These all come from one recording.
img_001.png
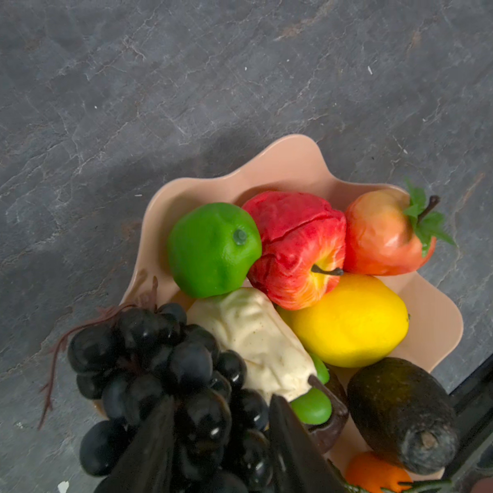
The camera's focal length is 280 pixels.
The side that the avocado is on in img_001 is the right.
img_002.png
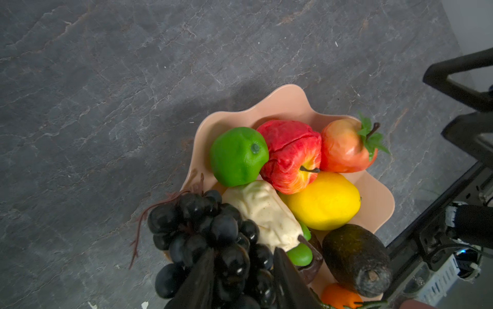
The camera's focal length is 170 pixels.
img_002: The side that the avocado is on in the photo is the right.
